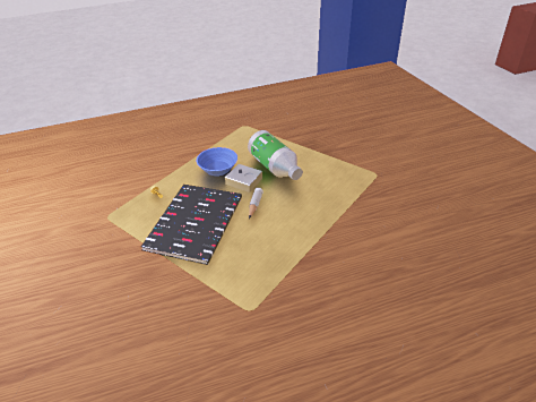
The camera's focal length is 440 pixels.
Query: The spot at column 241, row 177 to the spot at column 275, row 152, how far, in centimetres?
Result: 9.5 cm
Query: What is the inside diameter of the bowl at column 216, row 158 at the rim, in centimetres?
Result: 9.2 cm
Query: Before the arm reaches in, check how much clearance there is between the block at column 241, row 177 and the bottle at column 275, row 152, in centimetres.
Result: 1.6 cm
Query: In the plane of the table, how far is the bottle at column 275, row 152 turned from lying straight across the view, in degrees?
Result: 57 deg
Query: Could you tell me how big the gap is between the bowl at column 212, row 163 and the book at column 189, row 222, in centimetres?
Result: 4.4 cm
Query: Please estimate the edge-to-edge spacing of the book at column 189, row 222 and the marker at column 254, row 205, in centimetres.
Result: 2.6 cm
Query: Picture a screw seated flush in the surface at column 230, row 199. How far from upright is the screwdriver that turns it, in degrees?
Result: 1 deg
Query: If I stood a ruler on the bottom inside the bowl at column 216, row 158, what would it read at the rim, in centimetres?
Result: 2.7 cm
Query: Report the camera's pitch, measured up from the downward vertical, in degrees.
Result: 50 deg
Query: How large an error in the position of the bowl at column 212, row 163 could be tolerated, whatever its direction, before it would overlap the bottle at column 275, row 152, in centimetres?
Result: 3.3 cm
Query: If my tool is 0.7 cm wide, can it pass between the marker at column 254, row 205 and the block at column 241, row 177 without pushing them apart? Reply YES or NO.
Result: YES
